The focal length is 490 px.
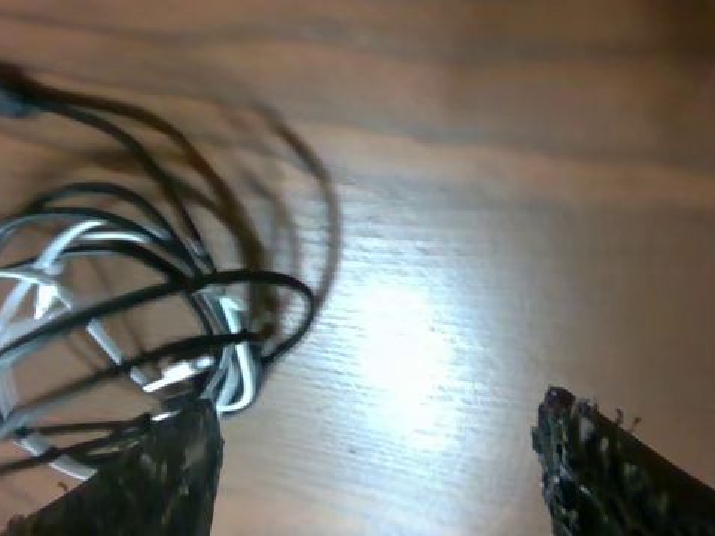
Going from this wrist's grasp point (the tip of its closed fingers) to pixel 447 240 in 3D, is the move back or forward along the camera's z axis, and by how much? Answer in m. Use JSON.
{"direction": "forward", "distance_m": 0.080}

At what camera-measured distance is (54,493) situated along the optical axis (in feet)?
1.062

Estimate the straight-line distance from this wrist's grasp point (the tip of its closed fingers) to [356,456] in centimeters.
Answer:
15.1

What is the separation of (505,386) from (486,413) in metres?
0.017

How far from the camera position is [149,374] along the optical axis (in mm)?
245

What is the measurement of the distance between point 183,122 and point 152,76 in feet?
0.062

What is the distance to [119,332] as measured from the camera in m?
0.240

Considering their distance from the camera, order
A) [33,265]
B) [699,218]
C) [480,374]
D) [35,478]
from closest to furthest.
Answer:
[699,218], [480,374], [33,265], [35,478]

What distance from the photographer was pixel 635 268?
16.2cm

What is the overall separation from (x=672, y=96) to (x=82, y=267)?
242mm

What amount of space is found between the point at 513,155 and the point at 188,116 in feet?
0.386

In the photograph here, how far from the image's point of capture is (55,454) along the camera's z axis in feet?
0.995

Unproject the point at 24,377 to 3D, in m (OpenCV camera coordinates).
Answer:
(-0.189, 0.062, 0.276)

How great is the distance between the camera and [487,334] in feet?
0.614

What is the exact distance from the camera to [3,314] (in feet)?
0.836

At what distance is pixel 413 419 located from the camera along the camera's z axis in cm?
21.5

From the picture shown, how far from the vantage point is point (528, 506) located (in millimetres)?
221

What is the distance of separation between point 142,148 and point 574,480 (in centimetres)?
18.4

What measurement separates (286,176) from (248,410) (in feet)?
0.405

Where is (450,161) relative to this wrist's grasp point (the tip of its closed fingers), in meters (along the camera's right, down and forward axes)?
(0.030, -0.070, 0.067)

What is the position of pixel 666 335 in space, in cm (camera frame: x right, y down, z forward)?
(11.0, 2.4, 16.9)

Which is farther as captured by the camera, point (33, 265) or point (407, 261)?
point (33, 265)

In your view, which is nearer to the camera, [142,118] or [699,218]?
[699,218]

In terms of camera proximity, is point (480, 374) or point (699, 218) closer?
point (699, 218)

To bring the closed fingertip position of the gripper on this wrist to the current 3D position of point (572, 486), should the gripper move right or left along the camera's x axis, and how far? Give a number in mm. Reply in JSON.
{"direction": "right", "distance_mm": 35}

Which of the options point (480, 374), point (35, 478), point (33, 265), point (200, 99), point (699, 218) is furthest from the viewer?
point (35, 478)

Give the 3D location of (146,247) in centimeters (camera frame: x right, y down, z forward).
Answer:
(-9.0, -0.9, 20.8)
